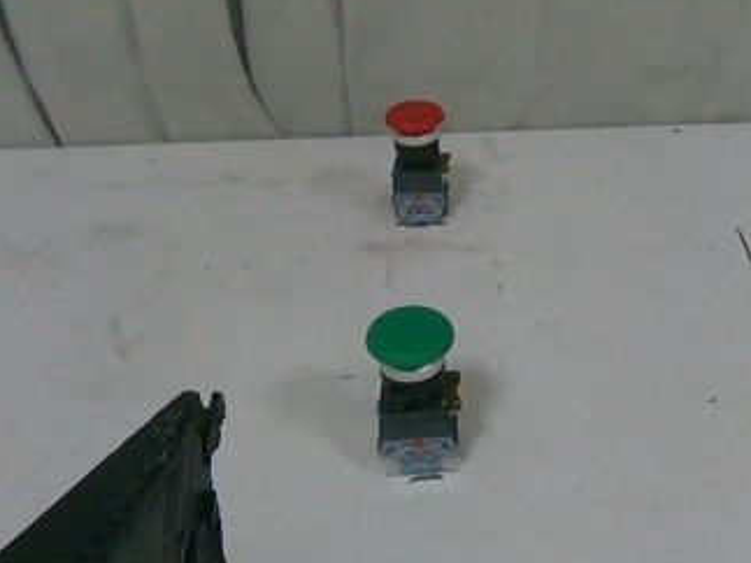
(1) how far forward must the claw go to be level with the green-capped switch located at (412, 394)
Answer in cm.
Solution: About 22.4 cm along the axis.
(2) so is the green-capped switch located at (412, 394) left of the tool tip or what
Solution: yes
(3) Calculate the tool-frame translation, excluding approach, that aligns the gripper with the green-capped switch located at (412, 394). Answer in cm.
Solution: Shift 3.8 cm to the left and 20.6 cm down.
